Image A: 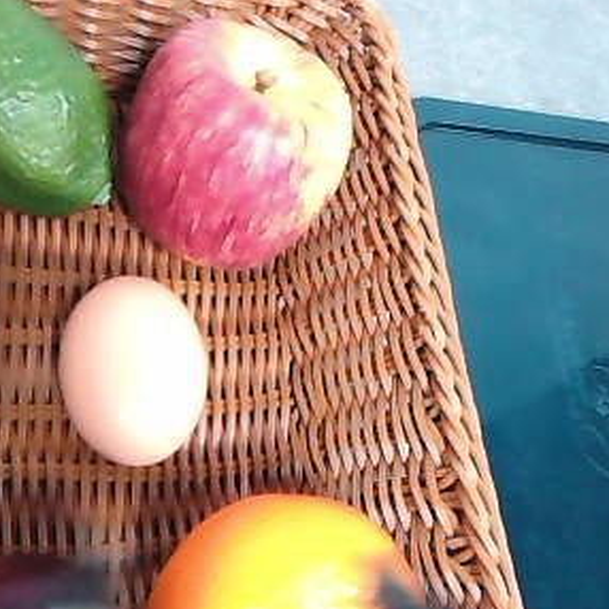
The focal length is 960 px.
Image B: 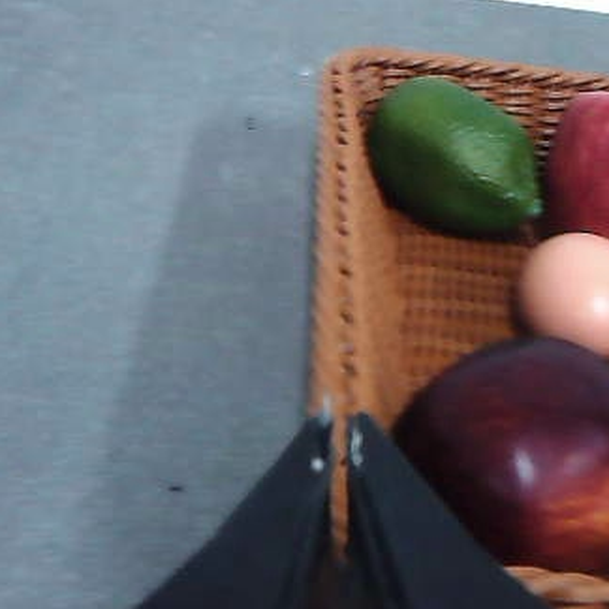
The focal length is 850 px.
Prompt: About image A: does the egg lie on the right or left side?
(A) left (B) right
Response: (A) left

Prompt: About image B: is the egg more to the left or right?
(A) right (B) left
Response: (A) right

